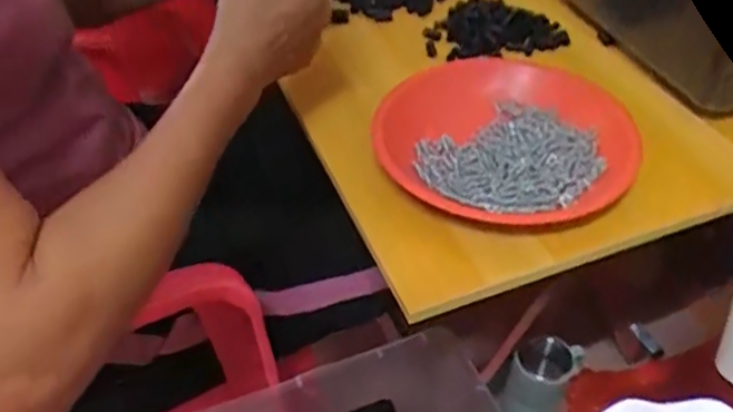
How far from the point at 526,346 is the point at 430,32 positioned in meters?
0.484

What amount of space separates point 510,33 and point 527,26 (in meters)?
0.021

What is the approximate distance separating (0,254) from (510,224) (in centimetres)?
29.6

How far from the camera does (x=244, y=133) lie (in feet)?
1.645

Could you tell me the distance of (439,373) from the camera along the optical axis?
0.785 metres

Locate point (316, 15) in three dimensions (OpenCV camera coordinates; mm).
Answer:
(-38, -145, 510)

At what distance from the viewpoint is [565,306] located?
923 mm

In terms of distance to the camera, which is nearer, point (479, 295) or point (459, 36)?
point (479, 295)

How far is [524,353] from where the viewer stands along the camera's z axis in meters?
0.937

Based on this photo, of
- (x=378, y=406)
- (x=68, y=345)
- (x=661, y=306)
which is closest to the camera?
(x=68, y=345)

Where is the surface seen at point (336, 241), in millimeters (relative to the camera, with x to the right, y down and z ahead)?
(-33, 39, 751)

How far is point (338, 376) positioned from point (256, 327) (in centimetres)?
10.3

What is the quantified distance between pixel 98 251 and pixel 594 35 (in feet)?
1.678

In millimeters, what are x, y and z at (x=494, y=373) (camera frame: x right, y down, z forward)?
(157, 206, 825)

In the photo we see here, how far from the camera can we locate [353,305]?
0.620 meters

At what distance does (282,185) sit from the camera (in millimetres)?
620

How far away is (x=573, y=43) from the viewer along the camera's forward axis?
25.52 inches

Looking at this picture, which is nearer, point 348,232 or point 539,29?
point 539,29

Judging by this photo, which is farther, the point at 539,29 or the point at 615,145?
the point at 539,29

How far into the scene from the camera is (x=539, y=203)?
46.4 cm

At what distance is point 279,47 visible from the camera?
1.577ft

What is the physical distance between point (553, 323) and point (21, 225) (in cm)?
76.3

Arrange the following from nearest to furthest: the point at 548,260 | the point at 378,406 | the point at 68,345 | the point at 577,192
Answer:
the point at 68,345 < the point at 548,260 < the point at 577,192 < the point at 378,406
